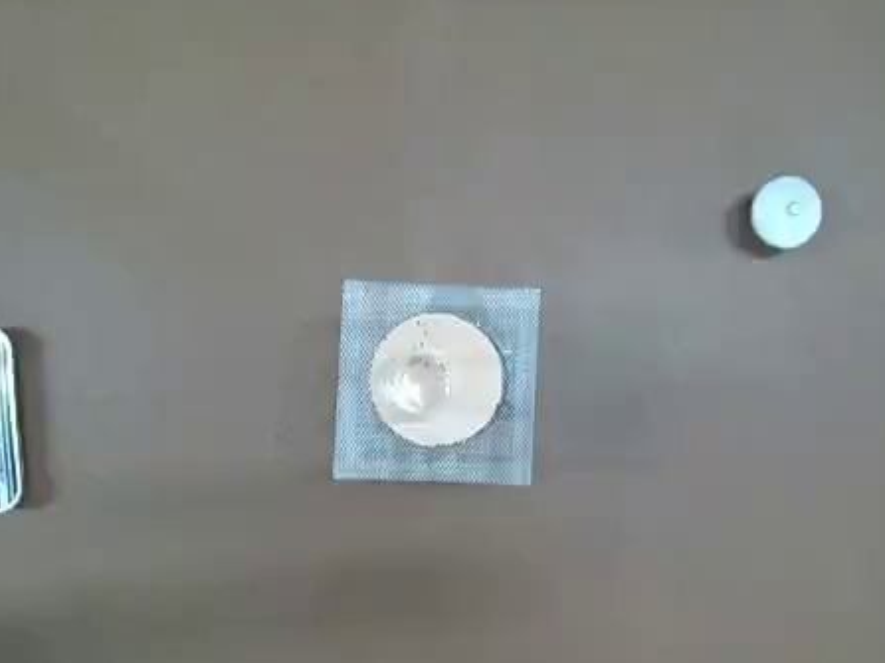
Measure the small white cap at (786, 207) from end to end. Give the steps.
True size ≈ 5.2 cm
Edge pixels: (786, 177), (786, 248)
Size in the image = 248 - 177 = 71 px
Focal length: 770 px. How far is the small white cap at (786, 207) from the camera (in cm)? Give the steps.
Distance from the camera = focal length × true size / size in the image = 770 × 5.2 / 71 = 56.4 cm
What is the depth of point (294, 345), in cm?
60.7
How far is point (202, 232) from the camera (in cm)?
60.4
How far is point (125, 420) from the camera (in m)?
0.615
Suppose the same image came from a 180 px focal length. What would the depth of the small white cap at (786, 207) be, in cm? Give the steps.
Distance from the camera = focal length × true size / size in the image = 180 × 5.2 / 71 = 13.2 cm
